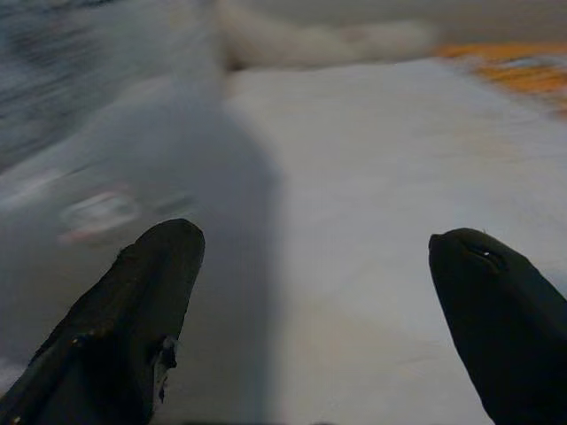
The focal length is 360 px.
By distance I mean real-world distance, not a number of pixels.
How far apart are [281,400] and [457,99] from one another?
0.83m

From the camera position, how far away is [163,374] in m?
0.07

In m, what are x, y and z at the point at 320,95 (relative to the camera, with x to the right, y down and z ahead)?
(0.087, -0.302, 0.919)

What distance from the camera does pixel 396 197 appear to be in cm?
54.2

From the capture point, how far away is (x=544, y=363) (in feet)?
0.20

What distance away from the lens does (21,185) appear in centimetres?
20.3

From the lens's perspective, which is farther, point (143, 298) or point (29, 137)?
point (29, 137)

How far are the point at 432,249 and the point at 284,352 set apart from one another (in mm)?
267

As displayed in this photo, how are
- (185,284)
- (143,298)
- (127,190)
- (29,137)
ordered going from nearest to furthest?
(143,298) < (185,284) < (127,190) < (29,137)

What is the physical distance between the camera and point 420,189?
1.839 feet

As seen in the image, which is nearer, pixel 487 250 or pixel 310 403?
pixel 487 250

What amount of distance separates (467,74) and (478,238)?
1121mm

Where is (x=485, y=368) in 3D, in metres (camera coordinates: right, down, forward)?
(0.041, 0.032, 0.075)

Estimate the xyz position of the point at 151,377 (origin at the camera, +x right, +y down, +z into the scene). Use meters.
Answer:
(-0.025, 0.031, 0.069)

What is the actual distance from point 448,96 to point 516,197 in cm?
45.1

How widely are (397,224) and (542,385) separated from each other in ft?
1.44

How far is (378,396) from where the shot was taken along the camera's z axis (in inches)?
12.07

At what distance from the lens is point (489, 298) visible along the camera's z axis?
0.07 meters

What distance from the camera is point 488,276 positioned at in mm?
75

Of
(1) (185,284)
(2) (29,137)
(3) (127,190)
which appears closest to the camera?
(1) (185,284)

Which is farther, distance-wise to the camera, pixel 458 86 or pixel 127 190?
pixel 458 86

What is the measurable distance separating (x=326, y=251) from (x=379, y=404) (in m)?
0.19

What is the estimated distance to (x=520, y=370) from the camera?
66 mm
